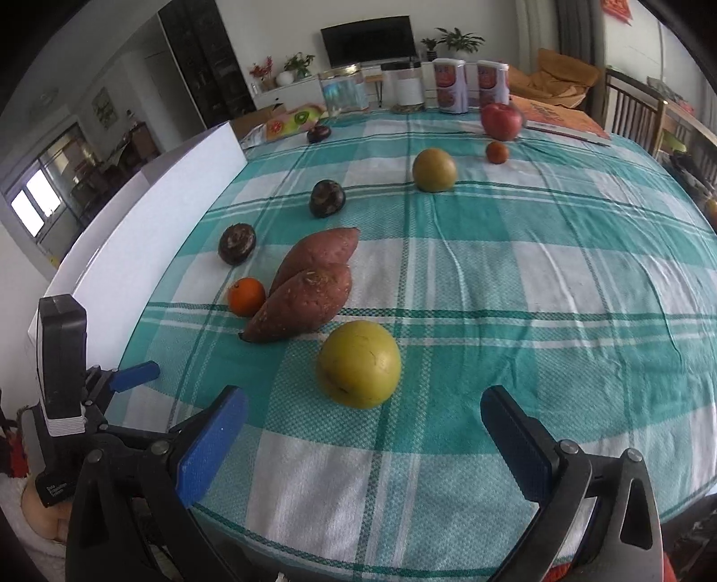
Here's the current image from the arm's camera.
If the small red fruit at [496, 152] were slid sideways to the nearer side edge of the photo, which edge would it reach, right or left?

right

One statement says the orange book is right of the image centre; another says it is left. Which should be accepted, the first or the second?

the first

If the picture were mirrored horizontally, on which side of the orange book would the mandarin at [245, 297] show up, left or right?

right

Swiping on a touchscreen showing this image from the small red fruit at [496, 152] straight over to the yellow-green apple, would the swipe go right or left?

left

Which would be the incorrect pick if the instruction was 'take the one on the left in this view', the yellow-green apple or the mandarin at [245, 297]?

the yellow-green apple

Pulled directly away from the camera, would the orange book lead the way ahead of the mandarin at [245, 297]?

yes

